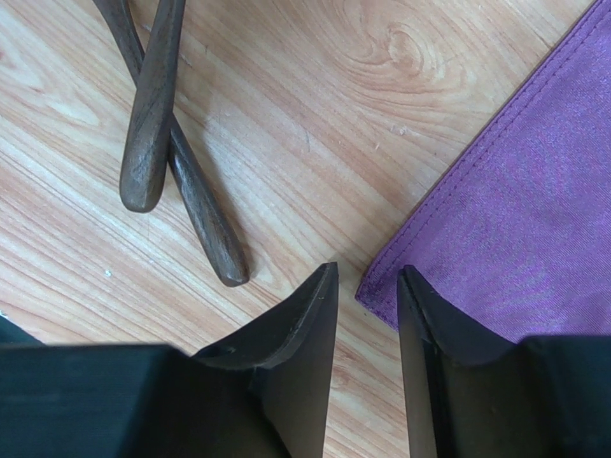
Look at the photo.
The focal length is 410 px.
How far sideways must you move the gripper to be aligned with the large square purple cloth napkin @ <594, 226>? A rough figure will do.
9cm right

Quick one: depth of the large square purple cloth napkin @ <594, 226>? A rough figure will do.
15cm

